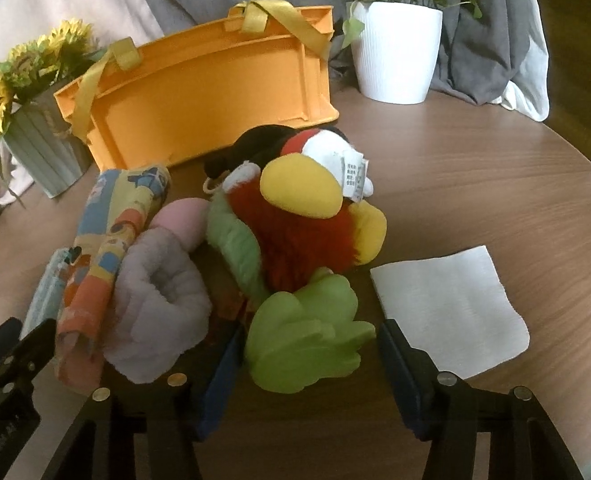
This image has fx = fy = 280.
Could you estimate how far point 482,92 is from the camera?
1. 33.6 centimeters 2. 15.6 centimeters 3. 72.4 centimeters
1
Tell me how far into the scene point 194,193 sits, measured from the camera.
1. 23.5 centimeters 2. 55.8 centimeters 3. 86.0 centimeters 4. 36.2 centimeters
1
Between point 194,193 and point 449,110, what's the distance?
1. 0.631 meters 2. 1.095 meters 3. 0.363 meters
3
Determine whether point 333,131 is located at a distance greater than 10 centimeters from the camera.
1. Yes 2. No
1
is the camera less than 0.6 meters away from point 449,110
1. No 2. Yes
2
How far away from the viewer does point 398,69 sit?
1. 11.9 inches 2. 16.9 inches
1
